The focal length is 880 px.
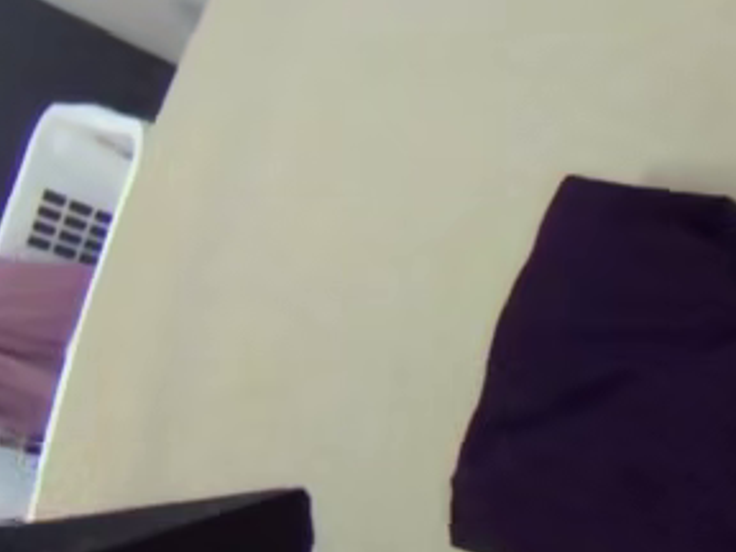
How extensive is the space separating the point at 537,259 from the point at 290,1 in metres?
0.40

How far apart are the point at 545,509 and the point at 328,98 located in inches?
13.07

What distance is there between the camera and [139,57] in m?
1.69

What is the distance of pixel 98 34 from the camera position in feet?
5.37

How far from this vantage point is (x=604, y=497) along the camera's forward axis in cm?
31.2

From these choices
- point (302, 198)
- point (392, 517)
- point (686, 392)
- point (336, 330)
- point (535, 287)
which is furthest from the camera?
point (302, 198)

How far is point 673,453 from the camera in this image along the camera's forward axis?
0.29 m

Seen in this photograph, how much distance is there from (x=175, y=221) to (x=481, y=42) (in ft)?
1.05

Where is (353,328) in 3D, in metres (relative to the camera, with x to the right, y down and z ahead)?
(-0.008, 0.028, 0.483)

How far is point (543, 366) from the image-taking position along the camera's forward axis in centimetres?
33.6

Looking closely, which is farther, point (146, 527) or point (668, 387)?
point (668, 387)

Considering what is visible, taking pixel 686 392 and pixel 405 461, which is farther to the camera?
pixel 405 461

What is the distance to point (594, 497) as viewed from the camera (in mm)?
315

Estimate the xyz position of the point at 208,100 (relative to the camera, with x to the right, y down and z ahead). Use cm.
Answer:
(-13.6, -14.2, 71.2)

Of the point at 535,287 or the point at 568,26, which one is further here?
the point at 568,26

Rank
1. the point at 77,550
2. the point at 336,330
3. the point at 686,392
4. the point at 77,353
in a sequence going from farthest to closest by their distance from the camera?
the point at 77,353, the point at 336,330, the point at 686,392, the point at 77,550

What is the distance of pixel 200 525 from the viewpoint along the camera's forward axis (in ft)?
0.28

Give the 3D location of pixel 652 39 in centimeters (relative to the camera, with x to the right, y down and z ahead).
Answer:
(12.8, -11.1, 38.0)

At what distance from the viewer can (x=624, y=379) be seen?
1.024 ft

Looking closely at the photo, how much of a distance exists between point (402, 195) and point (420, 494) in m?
0.17

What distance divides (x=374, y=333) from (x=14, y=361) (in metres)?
0.81

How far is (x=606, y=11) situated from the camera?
40.7cm

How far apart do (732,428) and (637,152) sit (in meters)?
0.14
